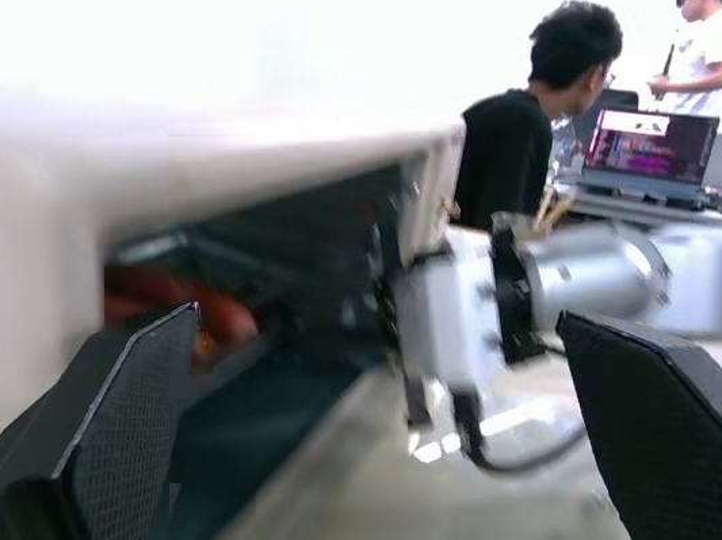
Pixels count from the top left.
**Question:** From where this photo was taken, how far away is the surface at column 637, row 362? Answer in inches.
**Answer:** 3.1 inches

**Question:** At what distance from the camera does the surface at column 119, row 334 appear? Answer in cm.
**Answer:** 7.8 centimetres

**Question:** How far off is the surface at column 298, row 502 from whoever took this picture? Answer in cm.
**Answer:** 28.0 centimetres

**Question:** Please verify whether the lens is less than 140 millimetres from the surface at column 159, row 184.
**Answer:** yes

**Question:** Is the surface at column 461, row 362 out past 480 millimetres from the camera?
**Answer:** no

